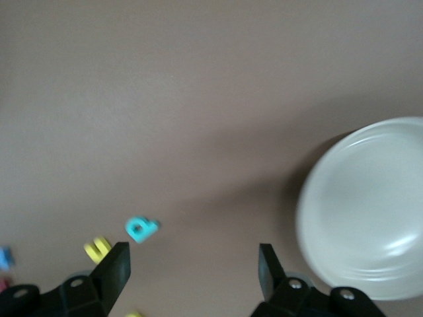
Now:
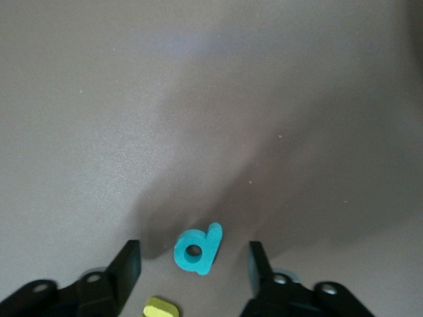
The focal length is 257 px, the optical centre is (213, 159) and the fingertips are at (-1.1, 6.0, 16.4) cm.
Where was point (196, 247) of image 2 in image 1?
[140, 227]
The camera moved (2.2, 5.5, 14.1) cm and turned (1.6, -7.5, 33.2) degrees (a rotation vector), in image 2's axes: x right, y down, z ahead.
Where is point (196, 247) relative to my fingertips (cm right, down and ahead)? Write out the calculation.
Same point in image 1: (140, 227)
Lens distortion: small
Without the rotation = (140, 227) rotated by (-1.6, 7.5, -33.2) degrees = (223, 252)
Shift in x = 223 - 196 = 27 px
Pixels from centre = 223 - 213 = 10 px
Depth = (focal length * move right - pixels from centre * move ahead) / shift = (257 * 2.2 - 10 * 14.1) / 27 = (565.4 - 141) / 27 = 424.4 / 27 = 15.7 cm
Right of the camera = (x - centre x) * depth / focal length = (196 - 213) * 15.7 / 257 = -1.0 cm
Down from the camera = (y - centre y) * depth / focal length = (247 - 159) * 15.7 / 257 = 5.4 cm
Offset = (right, down, depth) - fingertips = (-1.0, 5.4, 15.7) - (-1.1, 6.0, 16.4) = (0.1, -0.6, -0.7) cm
If I closed now, would that point be between the fingertips? yes
